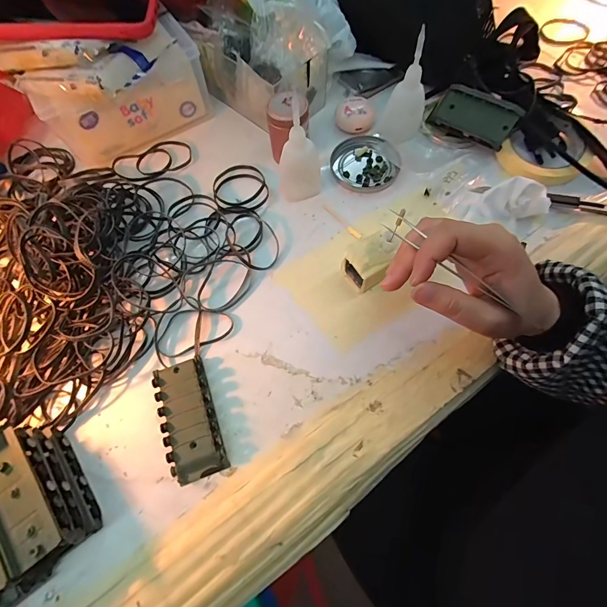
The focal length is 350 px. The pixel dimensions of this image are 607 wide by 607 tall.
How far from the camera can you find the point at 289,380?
1.027ft

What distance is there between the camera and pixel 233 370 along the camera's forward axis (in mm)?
319

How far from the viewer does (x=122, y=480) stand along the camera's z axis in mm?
288

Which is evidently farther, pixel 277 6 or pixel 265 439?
pixel 277 6

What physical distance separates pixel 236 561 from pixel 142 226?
330 millimetres

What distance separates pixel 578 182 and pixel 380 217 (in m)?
0.220

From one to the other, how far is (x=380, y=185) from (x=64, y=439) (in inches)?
15.56

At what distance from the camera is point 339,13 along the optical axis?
16.35 inches

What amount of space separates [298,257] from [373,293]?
0.087 m

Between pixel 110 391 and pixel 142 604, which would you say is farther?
pixel 110 391

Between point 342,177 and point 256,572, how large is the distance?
1.258 ft

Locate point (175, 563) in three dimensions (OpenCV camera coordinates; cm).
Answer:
(-9.5, 19.3, 25.7)

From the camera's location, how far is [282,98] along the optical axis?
1.209 ft

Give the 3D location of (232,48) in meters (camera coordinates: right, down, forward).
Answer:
(-0.085, -0.308, 0.419)

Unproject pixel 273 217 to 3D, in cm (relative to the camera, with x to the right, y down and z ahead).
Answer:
(-3.3, -9.6, 38.7)

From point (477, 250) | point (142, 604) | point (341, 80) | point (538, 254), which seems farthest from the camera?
point (341, 80)

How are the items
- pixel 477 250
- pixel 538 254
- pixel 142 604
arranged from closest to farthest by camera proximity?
pixel 477 250 → pixel 142 604 → pixel 538 254

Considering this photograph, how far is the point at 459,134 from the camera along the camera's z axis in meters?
0.403

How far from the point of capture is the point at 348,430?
0.959 ft

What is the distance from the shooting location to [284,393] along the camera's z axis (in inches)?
12.16

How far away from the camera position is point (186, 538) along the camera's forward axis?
0.869 feet

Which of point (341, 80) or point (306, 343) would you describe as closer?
point (306, 343)

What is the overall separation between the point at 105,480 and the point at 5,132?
1.468 ft
